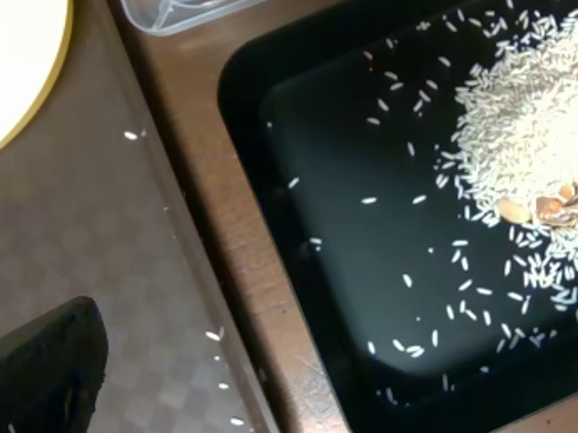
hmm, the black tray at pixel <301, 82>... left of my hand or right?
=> left
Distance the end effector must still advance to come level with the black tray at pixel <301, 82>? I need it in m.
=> ~0.191 m
